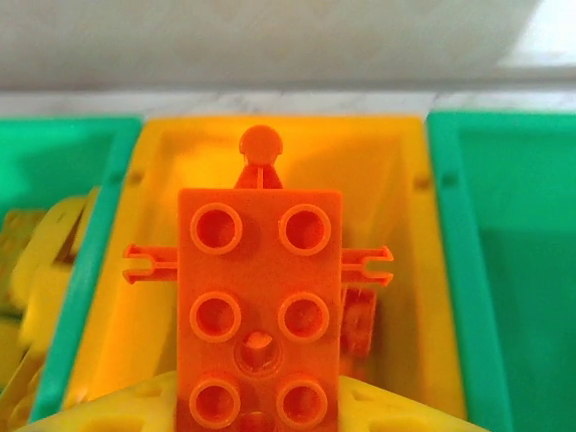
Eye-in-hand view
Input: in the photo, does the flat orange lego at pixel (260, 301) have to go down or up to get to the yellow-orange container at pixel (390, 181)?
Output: up
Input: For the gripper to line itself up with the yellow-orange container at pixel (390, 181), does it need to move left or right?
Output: right
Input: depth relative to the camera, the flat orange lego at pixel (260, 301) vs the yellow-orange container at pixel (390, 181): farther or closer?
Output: closer
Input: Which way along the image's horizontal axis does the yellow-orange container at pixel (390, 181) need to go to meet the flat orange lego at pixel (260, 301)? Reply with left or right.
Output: left
